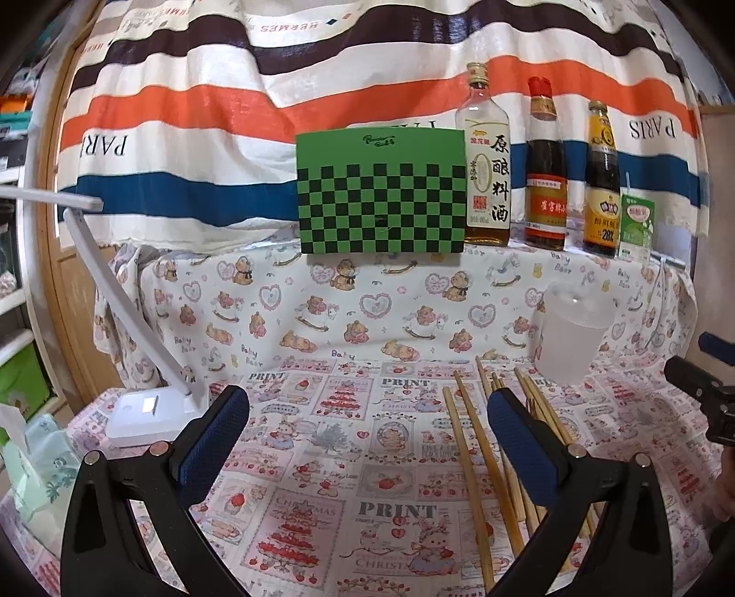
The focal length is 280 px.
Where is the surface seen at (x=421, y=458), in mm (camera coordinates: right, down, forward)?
(45, 123, 203)

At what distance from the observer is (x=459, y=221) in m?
0.269

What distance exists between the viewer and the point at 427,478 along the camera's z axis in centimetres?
18.3

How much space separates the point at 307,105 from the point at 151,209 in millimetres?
254

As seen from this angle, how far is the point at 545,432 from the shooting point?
0.222ft

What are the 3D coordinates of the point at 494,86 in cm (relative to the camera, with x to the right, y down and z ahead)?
(17.8, -30.4, 26.9)

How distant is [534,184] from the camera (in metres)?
0.302

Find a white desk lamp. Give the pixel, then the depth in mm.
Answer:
(147, 413), 212 mm

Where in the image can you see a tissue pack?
(37, 464)

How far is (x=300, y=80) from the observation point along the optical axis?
0.276 meters

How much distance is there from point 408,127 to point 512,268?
0.199 meters

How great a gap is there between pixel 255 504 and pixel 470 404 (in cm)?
21.9

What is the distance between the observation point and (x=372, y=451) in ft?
0.700

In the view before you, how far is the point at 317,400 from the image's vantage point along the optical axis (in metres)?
0.280

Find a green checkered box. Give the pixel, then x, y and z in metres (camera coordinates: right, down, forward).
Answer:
(381,191), at (0.016, -0.114, 0.262)

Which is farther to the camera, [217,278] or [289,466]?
[217,278]

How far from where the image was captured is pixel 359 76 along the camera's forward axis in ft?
0.885

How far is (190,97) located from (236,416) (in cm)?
39.9

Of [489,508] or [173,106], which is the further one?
[173,106]

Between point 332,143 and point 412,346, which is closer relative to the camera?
point 332,143
